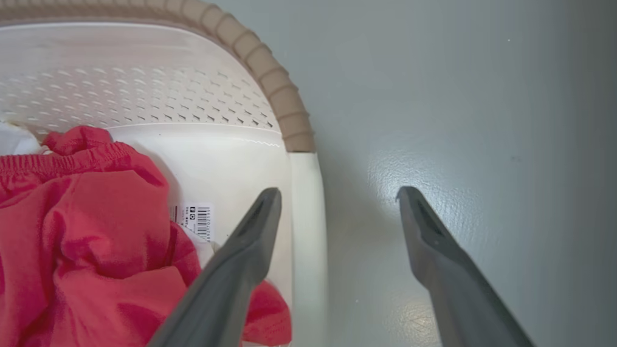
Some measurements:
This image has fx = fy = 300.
Prompt: I want to know how far pixel (369, 123) is from the camera. I need it in centimetres.
Response: 22.6 cm.

Prompt: I want to know how far pixel (410, 200) is from the camera. I need it in centimetres.
Response: 9.8 cm.

Prompt: I want to know how far pixel (199, 153) is from the camera. I need it in centimetres.
Response: 22.8 cm.

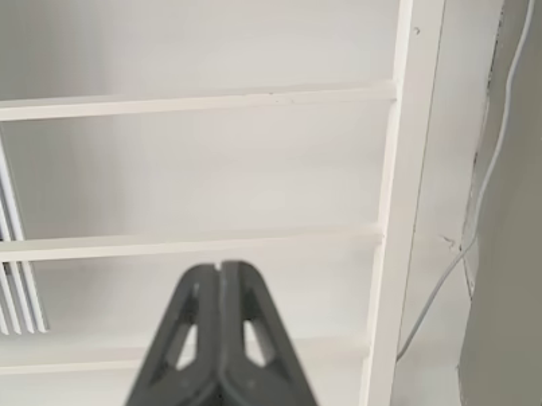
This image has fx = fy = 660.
Prompt: I want to know how far pixel (237, 179) is from the camera. I need it in centimetres.
Response: 108.2 cm.

Prompt: I want to know how far pixel (273, 262) is from the camera. I need it in centimetres.
Response: 114.0 cm.

Prompt: I want to know how far pixel (445, 257) is from the camera. I need it in centimetres.
Response: 115.1 cm.

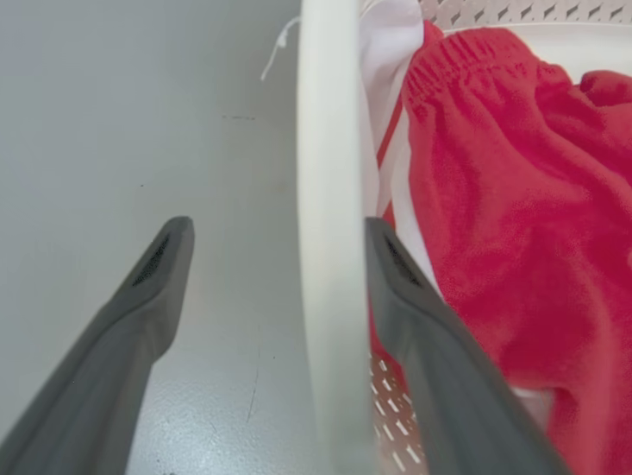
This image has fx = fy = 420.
Prompt: I want to know how far pixel (92, 3) is from the camera. I need it in centimetres.
Response: 20.4 cm.

Prompt: I want to know how far pixel (28, 177) is from the camera. I need it in centimetres.
Response: 20.6 cm.

Prompt: I want to know how far pixel (96, 210) is from the camera. I need it in centimetres.
Response: 21.2 cm.

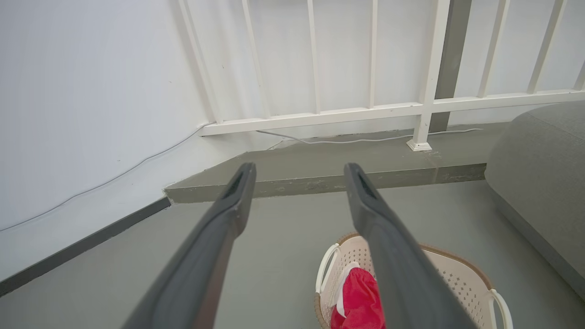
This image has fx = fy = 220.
Prompt: I want to know how far pixel (477, 291) is from the camera. I need it in centimetres.
Response: 38.1 cm.

Prompt: I want to know how far pixel (298, 87) is from the camera. I need it in centimetres.
Response: 101.0 cm.

Prompt: I want to know how far pixel (87, 23) is from the camera. I need it in centimetres.
Response: 56.6 cm.

